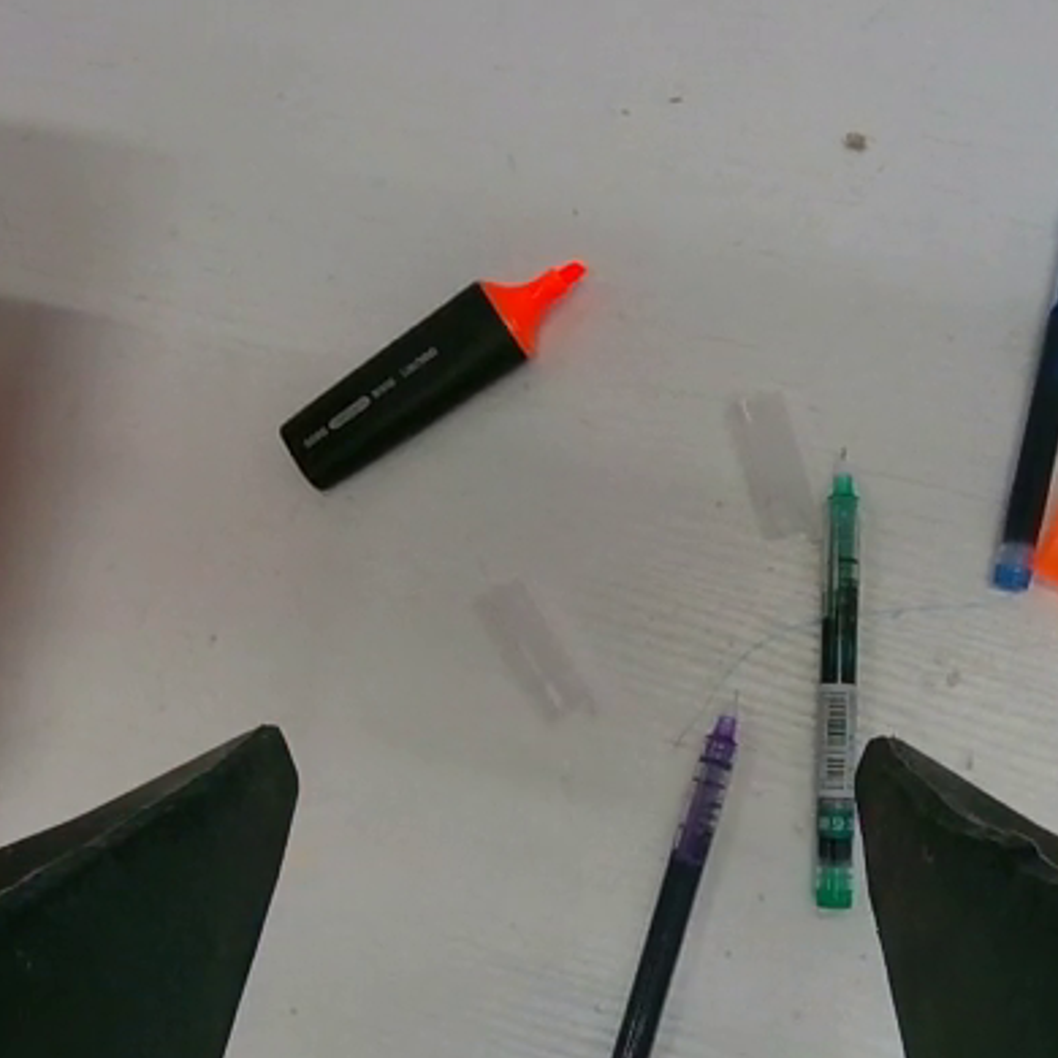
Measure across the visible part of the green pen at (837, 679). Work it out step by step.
Real size ≈ 11.6 cm
Edges: (834, 910), (841, 473)
Size in pixels = √((841 − 834)² + (910 − 473)²) = 437 px
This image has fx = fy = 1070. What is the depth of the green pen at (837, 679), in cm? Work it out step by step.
Depth = focal length × real size / size in pixels = 1070 × 11.6 / 437 = 28.4 cm
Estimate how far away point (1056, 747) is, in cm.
27.8
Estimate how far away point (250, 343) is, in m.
0.327
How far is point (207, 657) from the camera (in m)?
0.316
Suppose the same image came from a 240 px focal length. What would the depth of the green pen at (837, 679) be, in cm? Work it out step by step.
Depth = focal length × real size / size in pixels = 240 × 11.6 / 437 = 6.4 cm
